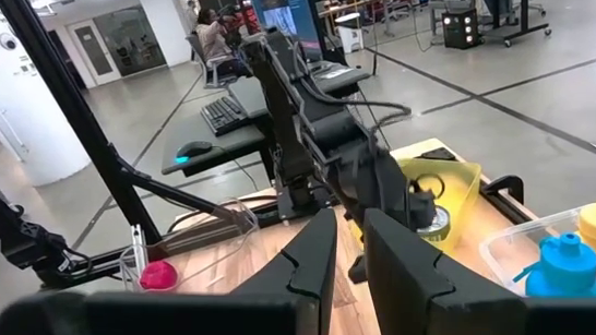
Which object has the greater depth, pixel (466, 36) or pixel (483, 99)?
A) pixel (466, 36) B) pixel (483, 99)
A
Could you check if pixel (119, 216) is closer to the camera than 5 meters?
A) Yes B) No
A
Estimate depth: pixel (181, 16).
A) 9.3 meters B) 6.0 meters C) 3.9 meters D) 14.2 meters
B
What is the distance between the camera and pixel (492, 43)?
A) 4.6 meters B) 7.6 meters
A
Can you estimate how far pixel (119, 216) is from pixel (304, 262)?
A) 5.3 meters B) 2.2 meters C) 3.4 meters D) 8.3 meters
C
I want to know how far pixel (427, 202) is from the camera.
A) 0.5 meters B) 1.8 meters C) 0.9 meters
A
